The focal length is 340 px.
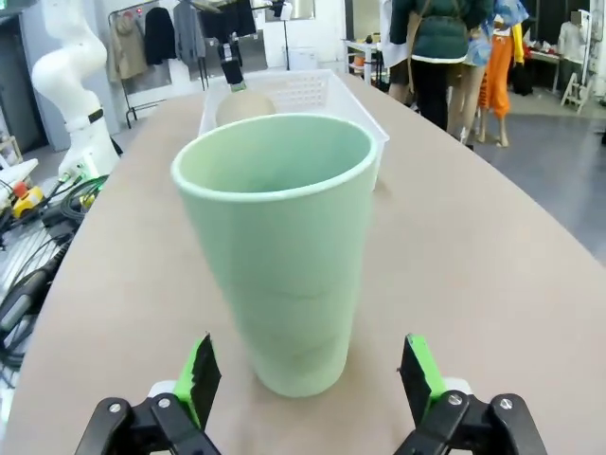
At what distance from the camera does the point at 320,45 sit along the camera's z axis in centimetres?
351.0

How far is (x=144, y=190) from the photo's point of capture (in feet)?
1.520

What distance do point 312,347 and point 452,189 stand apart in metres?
0.323

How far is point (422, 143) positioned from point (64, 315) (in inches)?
21.42

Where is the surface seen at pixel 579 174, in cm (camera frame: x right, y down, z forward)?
(218.5, -51.8, 207.1)

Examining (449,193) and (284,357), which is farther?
(449,193)

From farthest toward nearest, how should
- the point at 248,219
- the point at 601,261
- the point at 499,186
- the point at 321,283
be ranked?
the point at 601,261 → the point at 499,186 → the point at 321,283 → the point at 248,219

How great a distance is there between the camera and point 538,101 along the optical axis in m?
3.619

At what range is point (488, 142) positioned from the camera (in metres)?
2.494

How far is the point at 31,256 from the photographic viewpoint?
1.929 ft

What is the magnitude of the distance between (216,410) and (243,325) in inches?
3.48

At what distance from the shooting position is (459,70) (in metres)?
1.804

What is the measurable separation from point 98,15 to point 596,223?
186.86 inches

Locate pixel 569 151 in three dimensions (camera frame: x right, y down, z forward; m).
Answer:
(2.426, -0.815, 2.411)

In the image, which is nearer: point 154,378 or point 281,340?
point 281,340

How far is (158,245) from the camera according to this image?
356 mm

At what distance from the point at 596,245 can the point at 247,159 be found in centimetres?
212.4

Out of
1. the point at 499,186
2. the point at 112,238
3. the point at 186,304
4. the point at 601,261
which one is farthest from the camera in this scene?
the point at 601,261

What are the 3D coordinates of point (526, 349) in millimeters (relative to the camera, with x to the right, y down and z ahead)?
(174, 85, 221)

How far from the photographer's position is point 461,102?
196.9 cm

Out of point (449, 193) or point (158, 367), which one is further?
point (449, 193)

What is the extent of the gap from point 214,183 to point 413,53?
6.091 ft

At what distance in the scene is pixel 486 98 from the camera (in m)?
2.294
